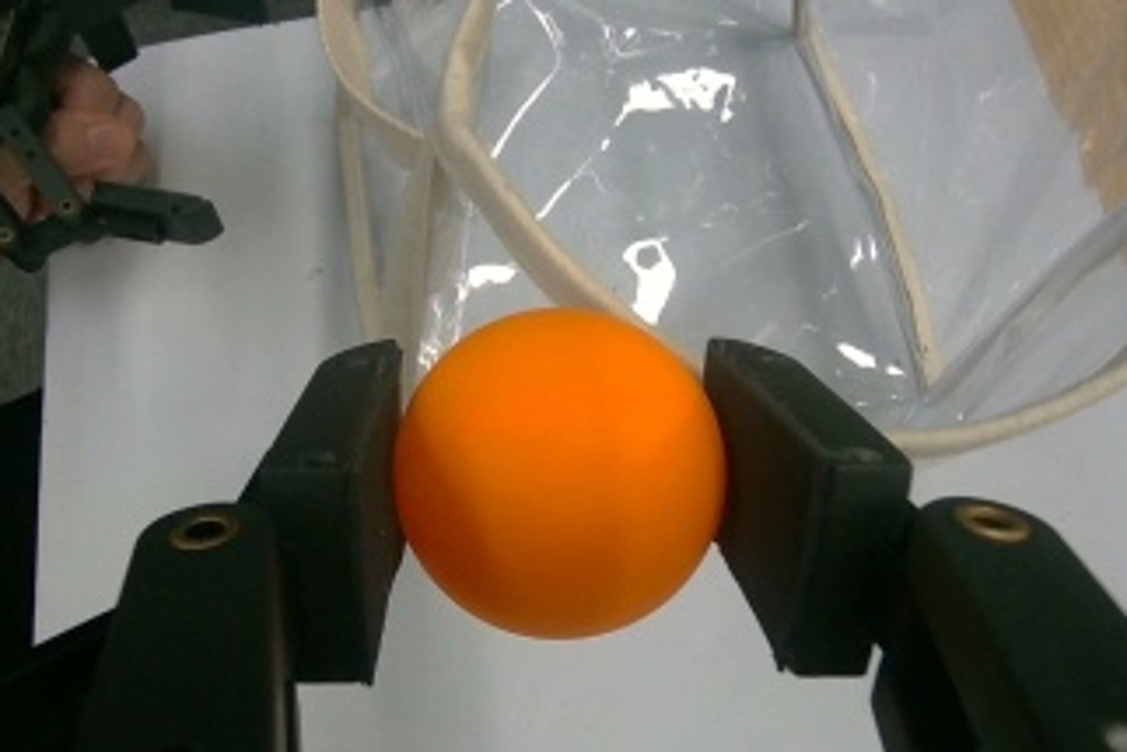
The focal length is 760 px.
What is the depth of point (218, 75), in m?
0.397
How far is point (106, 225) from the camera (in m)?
0.270
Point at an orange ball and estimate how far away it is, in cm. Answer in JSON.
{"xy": [558, 466], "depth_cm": 8.8}
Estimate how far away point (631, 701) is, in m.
0.297
